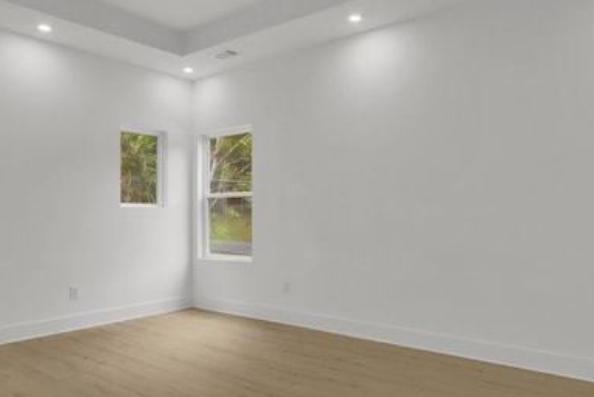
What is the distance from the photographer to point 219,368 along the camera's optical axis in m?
3.44

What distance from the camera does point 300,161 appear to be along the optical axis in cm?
486

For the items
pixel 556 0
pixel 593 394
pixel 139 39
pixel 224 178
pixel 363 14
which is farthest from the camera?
pixel 224 178

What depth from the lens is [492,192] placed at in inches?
141

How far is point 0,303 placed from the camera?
4.21 meters

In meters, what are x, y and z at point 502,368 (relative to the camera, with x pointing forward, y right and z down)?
(3.36, 1.58, 1.31)

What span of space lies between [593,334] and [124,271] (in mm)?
4547

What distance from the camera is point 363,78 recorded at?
4420 mm

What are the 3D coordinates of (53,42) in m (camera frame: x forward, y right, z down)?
(4.69, -2.42, -1.54)

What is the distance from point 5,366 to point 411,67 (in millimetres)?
4152

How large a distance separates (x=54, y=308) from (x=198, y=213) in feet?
6.43

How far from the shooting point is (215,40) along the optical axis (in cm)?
482

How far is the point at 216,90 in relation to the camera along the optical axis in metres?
5.70

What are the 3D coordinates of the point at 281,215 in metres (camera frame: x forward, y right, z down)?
(4.98, -0.16, 0.19)

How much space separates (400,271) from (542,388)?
1.47 metres

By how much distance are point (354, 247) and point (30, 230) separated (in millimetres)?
3130

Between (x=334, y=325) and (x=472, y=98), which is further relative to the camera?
(x=334, y=325)

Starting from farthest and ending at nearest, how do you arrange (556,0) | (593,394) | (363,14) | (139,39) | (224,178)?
1. (224,178)
2. (139,39)
3. (363,14)
4. (556,0)
5. (593,394)

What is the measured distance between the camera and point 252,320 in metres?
5.02

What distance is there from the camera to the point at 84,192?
4.87 meters

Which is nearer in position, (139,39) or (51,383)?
(51,383)

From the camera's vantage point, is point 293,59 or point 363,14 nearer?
point 363,14

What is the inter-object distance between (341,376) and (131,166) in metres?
3.56
